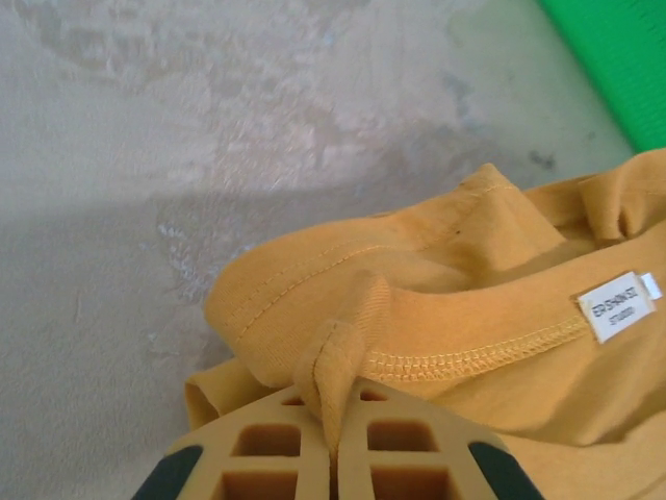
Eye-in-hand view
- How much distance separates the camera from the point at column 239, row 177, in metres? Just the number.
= 0.202
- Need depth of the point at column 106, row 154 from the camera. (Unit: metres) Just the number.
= 0.178
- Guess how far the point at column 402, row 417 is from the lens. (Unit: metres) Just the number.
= 0.072
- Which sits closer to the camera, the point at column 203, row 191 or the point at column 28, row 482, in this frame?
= point at column 28, row 482
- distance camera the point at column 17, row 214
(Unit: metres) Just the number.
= 0.154
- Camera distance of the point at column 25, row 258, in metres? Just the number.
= 0.149
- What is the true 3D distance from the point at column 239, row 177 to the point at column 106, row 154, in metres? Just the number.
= 0.059
